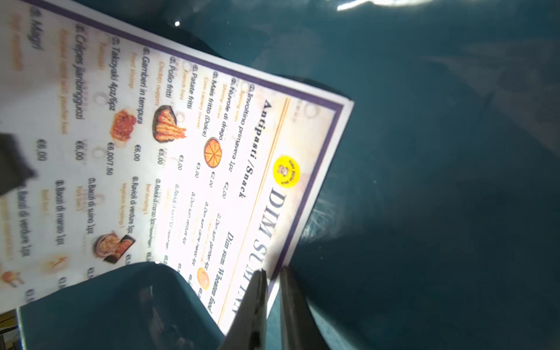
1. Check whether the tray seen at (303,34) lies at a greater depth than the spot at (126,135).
nope
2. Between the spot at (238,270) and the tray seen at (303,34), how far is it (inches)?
roughly 4.4 in
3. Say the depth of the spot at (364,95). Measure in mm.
roughly 70 mm
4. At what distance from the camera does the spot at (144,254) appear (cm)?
roughly 14.3 cm
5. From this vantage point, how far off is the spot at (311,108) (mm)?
roughly 80 mm
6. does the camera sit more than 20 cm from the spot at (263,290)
nope
